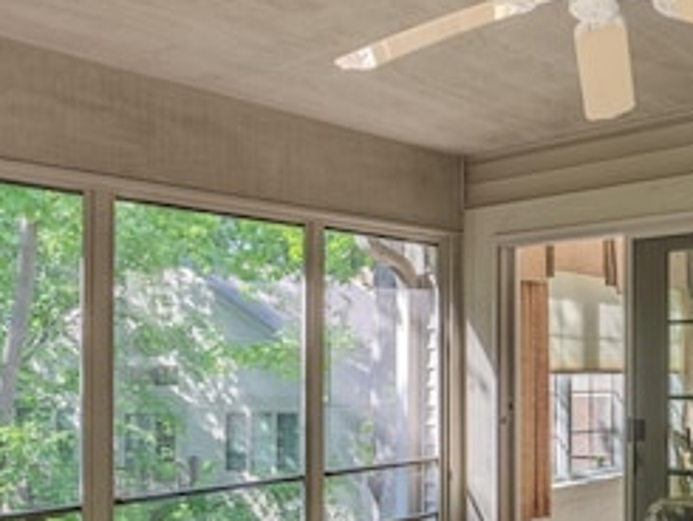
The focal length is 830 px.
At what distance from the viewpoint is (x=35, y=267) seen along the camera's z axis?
3504 mm

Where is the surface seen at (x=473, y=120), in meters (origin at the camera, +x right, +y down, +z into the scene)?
(0.63, -0.66, 4.00)

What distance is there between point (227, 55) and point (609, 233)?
1.89m

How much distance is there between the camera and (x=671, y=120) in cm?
373

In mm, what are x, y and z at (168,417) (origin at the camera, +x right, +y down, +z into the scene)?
(-703, 674, 3700)

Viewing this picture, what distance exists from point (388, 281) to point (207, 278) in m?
1.03

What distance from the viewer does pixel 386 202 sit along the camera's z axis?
4422mm

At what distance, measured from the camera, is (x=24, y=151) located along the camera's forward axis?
3.42 meters

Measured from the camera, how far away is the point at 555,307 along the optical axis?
19.0 feet

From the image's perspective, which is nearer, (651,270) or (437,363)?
(651,270)

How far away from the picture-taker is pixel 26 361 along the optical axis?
3.43 meters

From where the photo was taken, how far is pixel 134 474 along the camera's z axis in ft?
11.8

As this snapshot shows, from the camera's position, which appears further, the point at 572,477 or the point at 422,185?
the point at 572,477

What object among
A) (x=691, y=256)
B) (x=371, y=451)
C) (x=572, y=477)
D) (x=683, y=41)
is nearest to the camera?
(x=683, y=41)

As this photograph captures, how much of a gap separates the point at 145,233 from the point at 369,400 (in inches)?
54.3

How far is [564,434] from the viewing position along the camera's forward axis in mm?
6050

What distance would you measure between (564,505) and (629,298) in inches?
90.0

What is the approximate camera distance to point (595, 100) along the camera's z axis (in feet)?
6.68

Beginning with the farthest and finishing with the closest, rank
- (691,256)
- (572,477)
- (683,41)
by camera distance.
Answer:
(572,477) > (691,256) > (683,41)

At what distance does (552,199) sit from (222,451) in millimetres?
2032

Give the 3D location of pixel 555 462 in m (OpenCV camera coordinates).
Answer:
(1.54, 1.49, 5.84)

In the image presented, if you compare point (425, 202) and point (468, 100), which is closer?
point (468, 100)

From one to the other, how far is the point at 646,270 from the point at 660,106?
2.56 feet
